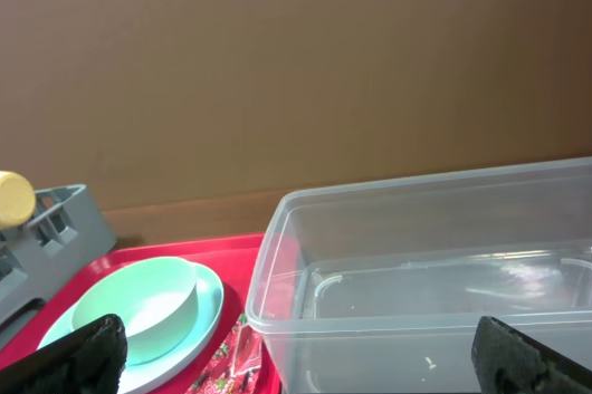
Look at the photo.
Closer to the jaws, the red tray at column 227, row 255 or is it the plate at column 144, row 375? Answer in a sentence.
Between the plate and the red tray, the end-of-arm tool is nearest to the plate.
